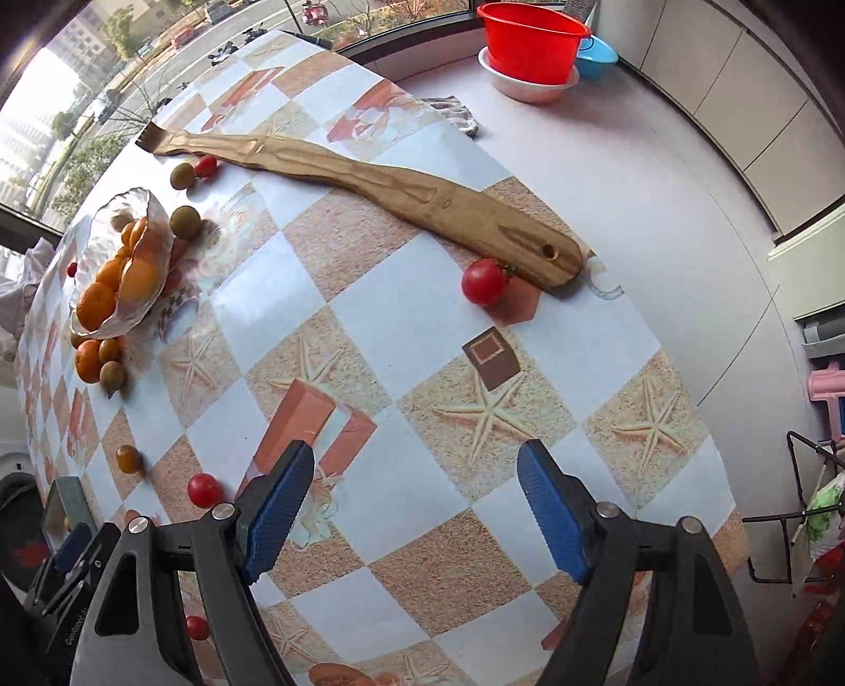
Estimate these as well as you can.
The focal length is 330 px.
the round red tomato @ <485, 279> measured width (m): 0.022
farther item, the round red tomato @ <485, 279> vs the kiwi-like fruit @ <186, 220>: kiwi-like fruit
